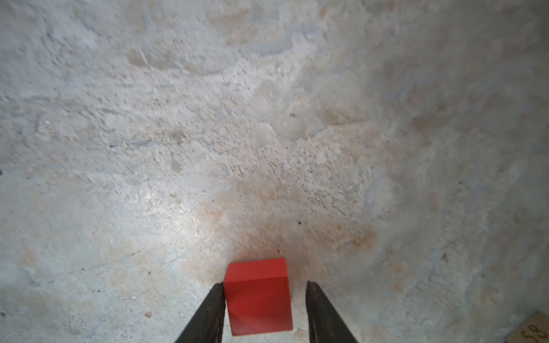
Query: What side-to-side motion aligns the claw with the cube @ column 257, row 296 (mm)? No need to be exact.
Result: left: 2 millimeters
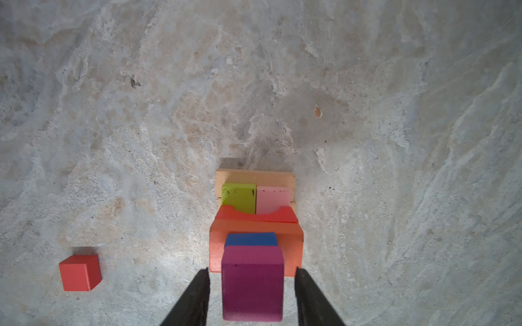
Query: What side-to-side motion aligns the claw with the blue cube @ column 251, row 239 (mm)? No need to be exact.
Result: right: 1 millimeter
